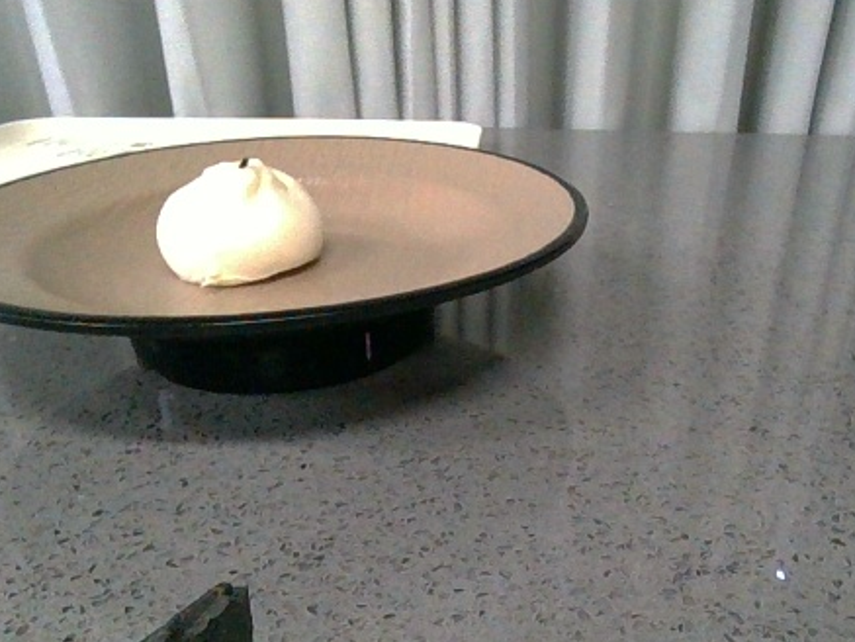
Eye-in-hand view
If someone wants the gripper to touch the white bun, which way, left or right, should they move it in the camera's view?
Left.
If someone said the camera shows the white bun on the gripper's right, would you disagree or agree?
Disagree.
